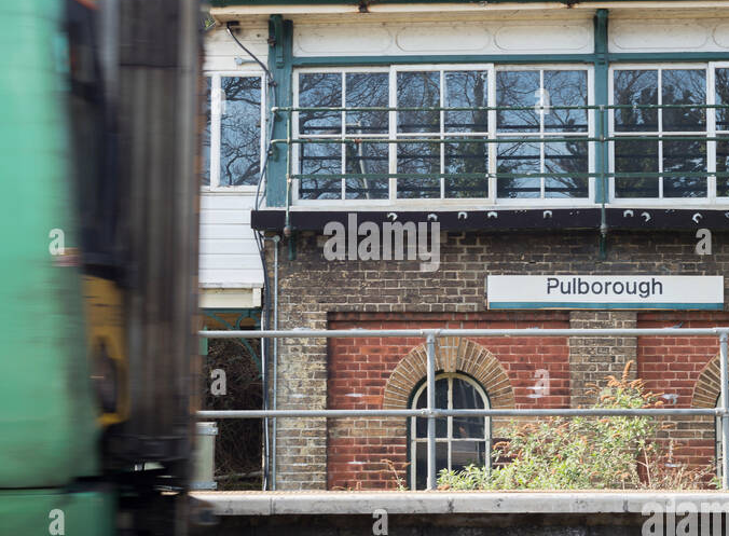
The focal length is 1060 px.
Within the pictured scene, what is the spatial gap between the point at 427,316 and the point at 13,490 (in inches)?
397

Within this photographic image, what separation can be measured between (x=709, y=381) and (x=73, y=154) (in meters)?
10.8

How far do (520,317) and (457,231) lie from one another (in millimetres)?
1366

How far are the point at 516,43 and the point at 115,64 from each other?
10829 mm

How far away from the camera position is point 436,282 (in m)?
13.6

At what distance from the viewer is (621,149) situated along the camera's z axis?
14127 mm

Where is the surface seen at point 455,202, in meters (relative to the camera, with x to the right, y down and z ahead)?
(1.20, -0.87, 13.98)

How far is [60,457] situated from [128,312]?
2.22 feet

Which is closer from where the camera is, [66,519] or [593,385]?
[66,519]

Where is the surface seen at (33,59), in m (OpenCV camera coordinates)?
(-1.19, -0.75, 3.86)

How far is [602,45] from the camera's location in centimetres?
1423

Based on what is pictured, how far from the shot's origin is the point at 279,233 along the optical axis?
1389cm

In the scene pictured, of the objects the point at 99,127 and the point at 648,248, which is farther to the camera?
the point at 648,248

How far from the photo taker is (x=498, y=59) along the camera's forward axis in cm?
1437

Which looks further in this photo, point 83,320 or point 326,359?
point 326,359

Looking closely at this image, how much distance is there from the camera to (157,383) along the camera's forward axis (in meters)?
4.16

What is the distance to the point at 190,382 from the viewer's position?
4225 millimetres

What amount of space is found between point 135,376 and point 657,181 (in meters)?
11.0

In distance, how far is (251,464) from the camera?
18.5 m

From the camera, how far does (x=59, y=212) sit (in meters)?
3.82

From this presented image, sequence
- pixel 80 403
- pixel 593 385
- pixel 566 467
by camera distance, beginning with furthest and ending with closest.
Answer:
pixel 593 385
pixel 566 467
pixel 80 403

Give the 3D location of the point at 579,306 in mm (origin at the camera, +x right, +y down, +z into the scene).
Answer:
(2733, 494, 13418)

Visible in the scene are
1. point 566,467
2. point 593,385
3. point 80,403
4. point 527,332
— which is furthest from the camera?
point 593,385
